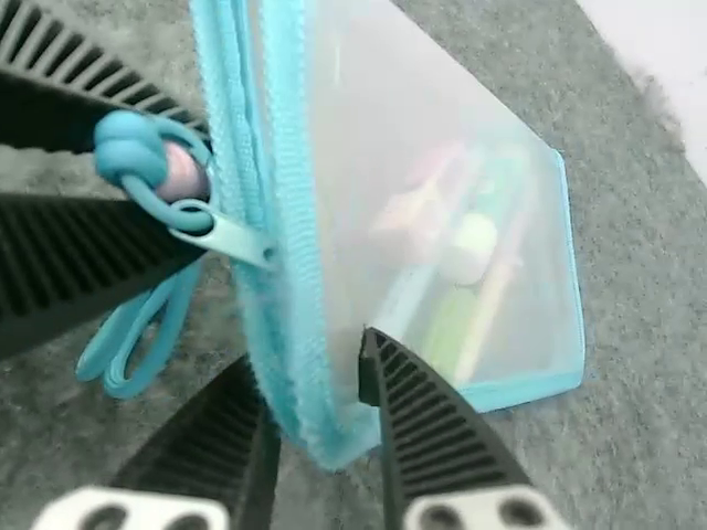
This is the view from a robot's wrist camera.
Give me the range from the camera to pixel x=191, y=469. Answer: 3 inches
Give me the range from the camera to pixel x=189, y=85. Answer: 8 inches
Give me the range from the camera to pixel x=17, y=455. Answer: 6 inches
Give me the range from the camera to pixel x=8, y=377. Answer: 6 inches
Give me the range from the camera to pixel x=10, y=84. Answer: 3 inches
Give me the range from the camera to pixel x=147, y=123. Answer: 4 inches
